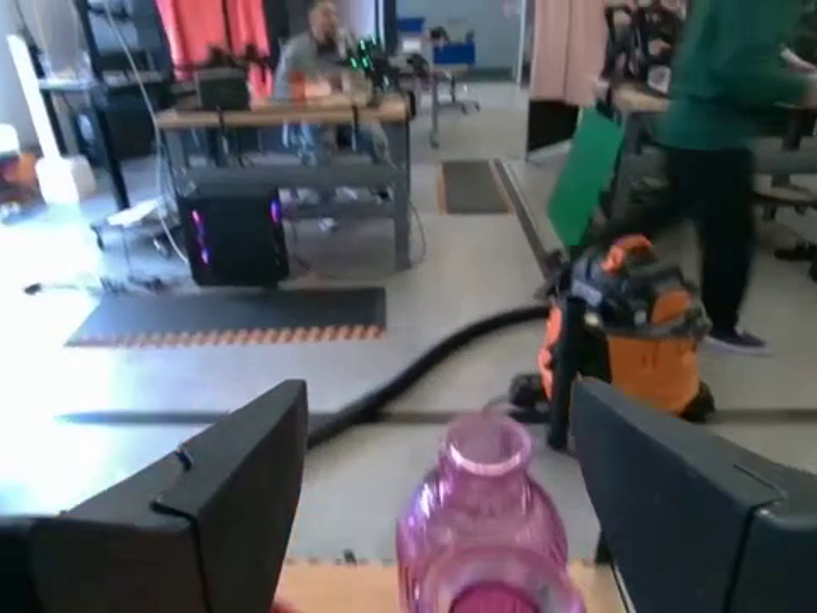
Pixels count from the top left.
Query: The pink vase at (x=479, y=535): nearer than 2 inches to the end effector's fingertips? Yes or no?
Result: No.
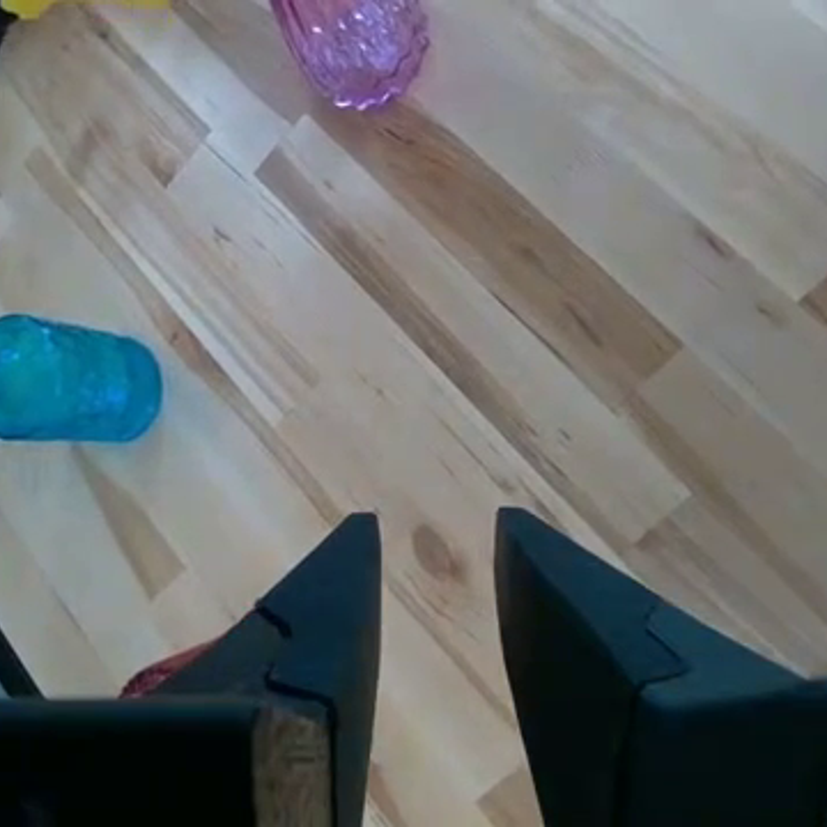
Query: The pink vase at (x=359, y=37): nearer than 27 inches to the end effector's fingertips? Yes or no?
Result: Yes.
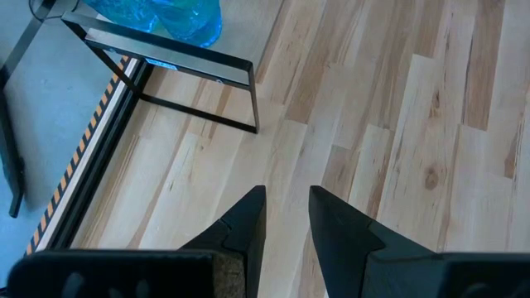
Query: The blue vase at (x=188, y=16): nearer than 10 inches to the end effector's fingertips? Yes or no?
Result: Yes.
